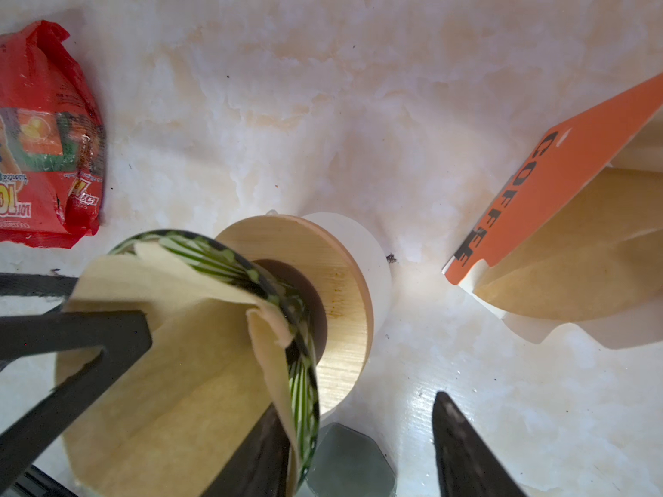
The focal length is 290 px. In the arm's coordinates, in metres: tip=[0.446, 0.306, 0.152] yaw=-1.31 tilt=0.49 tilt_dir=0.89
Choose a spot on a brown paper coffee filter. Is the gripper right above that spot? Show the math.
Brown paper coffee filter: pixel (659, 208)
Going straight down, the gripper lands at: (408, 300)
Gap right in the image ≈ 0.095 m
Gap up in the image ≈ 0.061 m
Image right, in the arm's axes = (cos(yaw), sin(yaw)) = (cos(-1.31), sin(-1.31)) = (0.258, -0.966)
Image up, in the arm's axes = (-sin(yaw), cos(yaw)) = (0.966, 0.258)
Move = gap right × image right + gap up × image up = 0.095 × (0.258, -0.966) + 0.061 × (0.966, 0.258) = (0.083, -0.076) m
Goal = tip + move = (0.446, 0.306) + (0.083, -0.076) = (0.529, 0.230) m
Distance to move = √(0.083² + (-0.076)²) = 0.113 m
Lined up (within 0.02 m)? 0.113 ≥ 0.02, so no
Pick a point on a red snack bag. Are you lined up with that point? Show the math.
Red snack bag: pixel (31, 135)
Going straight down, the gripper lands at: (408, 300)
Gap right in the image ≈ -0.325 m
Gap up in the image ≈ 0.128 m
Image right, in the arm's axes = (cos(yaw), sin(yaw)) = (cos(-1.31), sin(-1.31)) = (0.258, -0.966)
Image up, in the arm's axes = (-sin(yaw), cos(yaw)) = (0.966, 0.258)
Move = gap right × image right + gap up × image up = -0.325 × (0.258, -0.966) + 0.128 × (0.966, 0.258) = (0.040, 0.347) m
Goal = tip + move = (0.446, 0.306) + (0.040, 0.347) = (0.486, 0.653) m
Distance to move = √(0.040² + 0.347²) = 0.349 m
Lined up (within 0.02 m)? 0.349 ≥ 0.02, so no
